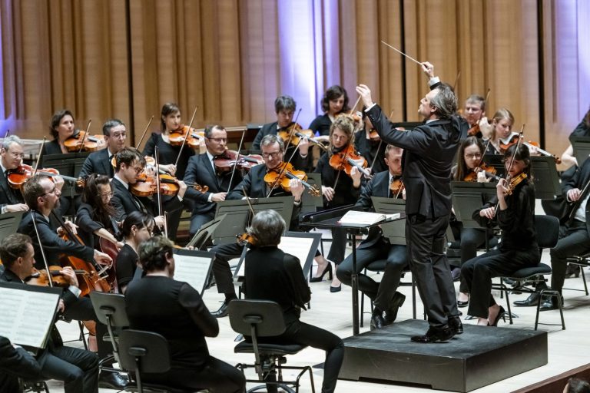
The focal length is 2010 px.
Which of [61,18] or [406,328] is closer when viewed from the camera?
[406,328]

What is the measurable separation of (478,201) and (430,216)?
3045 mm

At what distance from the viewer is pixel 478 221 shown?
12945 millimetres

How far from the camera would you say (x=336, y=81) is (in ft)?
72.2

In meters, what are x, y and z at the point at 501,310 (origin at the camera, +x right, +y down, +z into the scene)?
(1.28, 0.71, 12.48)

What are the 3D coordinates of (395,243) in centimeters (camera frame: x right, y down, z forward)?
(64, 30, 1276)

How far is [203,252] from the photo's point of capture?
9945 millimetres

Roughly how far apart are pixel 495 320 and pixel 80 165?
432 cm

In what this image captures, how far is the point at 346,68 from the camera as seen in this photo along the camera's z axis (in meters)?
22.0

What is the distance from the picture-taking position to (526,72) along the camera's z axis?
872 inches

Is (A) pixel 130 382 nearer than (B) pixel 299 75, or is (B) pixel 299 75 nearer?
(A) pixel 130 382

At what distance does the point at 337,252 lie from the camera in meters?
15.0

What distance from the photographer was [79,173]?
1539 cm

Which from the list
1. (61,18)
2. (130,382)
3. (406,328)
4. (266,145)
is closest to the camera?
(130,382)

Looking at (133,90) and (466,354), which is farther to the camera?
(133,90)

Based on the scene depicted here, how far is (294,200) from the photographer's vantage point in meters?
14.2

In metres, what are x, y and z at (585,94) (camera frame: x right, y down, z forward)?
(3.19, -1.13, 22.03)

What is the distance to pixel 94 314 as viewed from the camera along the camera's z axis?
11.0 metres

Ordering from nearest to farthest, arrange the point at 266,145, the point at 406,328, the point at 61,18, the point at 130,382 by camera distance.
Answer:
the point at 130,382 < the point at 406,328 < the point at 266,145 < the point at 61,18

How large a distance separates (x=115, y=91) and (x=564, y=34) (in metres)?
5.11

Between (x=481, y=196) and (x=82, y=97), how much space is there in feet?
26.3

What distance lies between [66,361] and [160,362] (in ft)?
3.45

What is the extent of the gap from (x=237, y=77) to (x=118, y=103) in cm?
156
